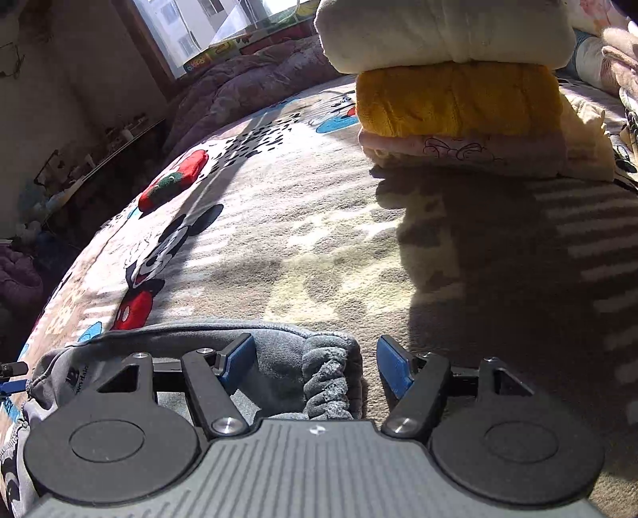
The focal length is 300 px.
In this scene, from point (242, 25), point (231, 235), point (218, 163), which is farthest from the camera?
point (242, 25)

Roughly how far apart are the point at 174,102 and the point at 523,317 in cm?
189.3

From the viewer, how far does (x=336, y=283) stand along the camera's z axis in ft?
0.704

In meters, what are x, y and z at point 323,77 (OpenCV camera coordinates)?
(0.035, -0.764, 1.004)

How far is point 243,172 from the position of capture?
0.477 metres

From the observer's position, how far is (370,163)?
1.059 ft

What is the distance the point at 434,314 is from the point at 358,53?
0.207 metres

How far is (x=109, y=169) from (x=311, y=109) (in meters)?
1.330

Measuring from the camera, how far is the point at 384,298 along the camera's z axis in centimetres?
18.7

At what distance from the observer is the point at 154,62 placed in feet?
4.200

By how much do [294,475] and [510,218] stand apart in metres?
0.218

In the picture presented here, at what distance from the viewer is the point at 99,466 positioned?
0.115 ft

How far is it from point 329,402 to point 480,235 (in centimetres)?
15.5

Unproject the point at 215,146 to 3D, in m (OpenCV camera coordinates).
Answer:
(-0.311, -0.383, 0.833)

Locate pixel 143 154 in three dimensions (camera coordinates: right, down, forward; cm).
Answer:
(-109.4, -73.3, 157.1)

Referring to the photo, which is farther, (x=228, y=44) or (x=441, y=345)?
(x=228, y=44)

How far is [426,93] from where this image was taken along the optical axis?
0.195m

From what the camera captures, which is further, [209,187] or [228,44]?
[228,44]

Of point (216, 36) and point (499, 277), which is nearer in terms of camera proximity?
point (499, 277)

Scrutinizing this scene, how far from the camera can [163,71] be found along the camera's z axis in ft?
4.352

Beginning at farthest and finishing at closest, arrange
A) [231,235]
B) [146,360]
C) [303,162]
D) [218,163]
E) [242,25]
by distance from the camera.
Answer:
[242,25] → [218,163] → [303,162] → [231,235] → [146,360]

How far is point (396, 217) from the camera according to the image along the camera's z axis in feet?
0.782

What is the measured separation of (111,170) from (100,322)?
1528mm
